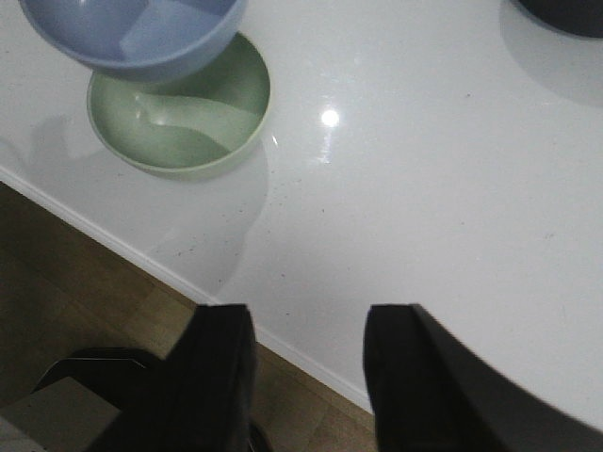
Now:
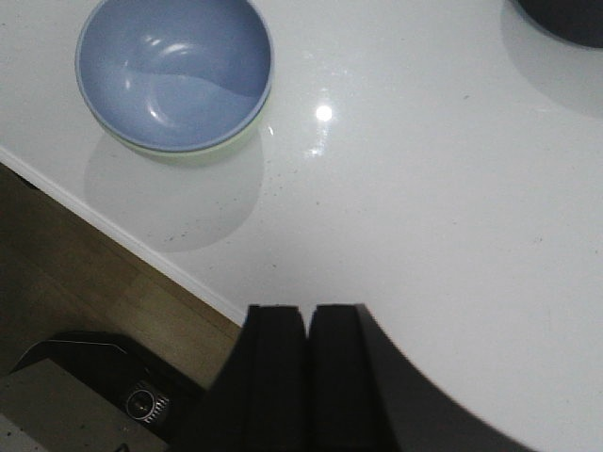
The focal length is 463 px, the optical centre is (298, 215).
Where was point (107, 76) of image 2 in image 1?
[110, 97]
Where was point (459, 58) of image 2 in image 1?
[458, 57]
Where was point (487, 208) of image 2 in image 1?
[495, 206]
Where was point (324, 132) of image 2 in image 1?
[326, 139]
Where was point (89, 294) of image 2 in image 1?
[105, 310]
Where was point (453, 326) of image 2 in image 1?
[467, 327]
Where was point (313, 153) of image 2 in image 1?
[316, 160]
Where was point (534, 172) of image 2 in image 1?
[541, 168]
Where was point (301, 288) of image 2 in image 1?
[311, 296]
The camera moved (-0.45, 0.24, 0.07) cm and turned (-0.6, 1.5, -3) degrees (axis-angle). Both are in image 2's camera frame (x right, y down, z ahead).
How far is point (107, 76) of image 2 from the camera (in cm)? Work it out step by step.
In image 1: (110, 97)
Lens distortion: small
Corrected for the turn = (110, 97) rotated by (0.6, -1.5, 3) degrees = (102, 80)
Disparity in x = 102 - 107 = -5 px, too small to triangulate
Depth: about 34.4 cm
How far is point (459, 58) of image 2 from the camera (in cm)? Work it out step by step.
In image 1: (458, 57)
Lens distortion: small
Corrected for the turn = (458, 57) rotated by (0.6, -1.5, 3) degrees = (453, 61)
Disparity in x = 453 - 459 = -6 px, too small to triangulate
Depth: about 42.6 cm
